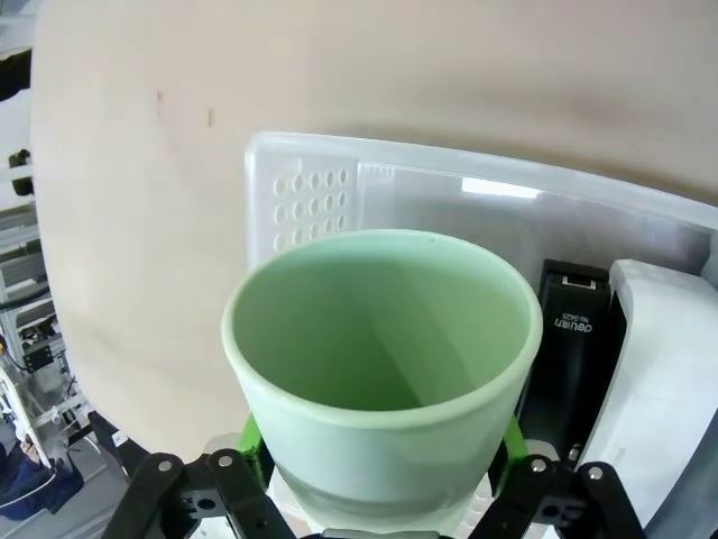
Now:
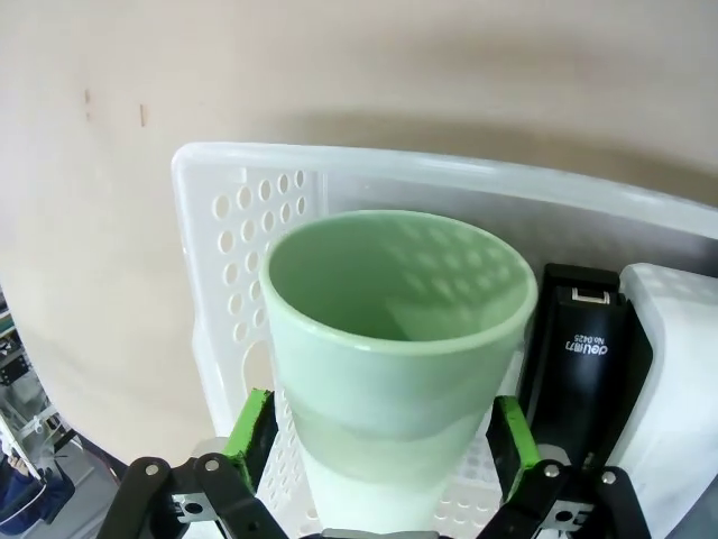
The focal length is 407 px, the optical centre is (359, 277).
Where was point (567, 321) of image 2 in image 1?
[556, 300]
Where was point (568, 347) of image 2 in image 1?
[556, 324]
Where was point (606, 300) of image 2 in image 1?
[592, 286]
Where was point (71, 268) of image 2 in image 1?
[123, 251]
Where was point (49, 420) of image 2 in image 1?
[66, 414]
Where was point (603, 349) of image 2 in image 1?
[587, 328]
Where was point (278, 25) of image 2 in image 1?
[333, 50]
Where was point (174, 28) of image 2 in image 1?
[244, 45]
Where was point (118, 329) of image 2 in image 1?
[161, 310]
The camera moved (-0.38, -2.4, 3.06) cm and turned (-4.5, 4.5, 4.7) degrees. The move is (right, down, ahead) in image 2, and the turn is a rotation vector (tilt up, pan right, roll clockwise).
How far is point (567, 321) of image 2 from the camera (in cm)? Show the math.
Match in image 1: (556, 300)
Lens distortion: too large to triangulate
Depth by eye ≈ 12.6 cm
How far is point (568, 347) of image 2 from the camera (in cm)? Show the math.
Match in image 1: (556, 324)
Lens distortion: too large to triangulate
Depth by eye ≈ 12.7 cm
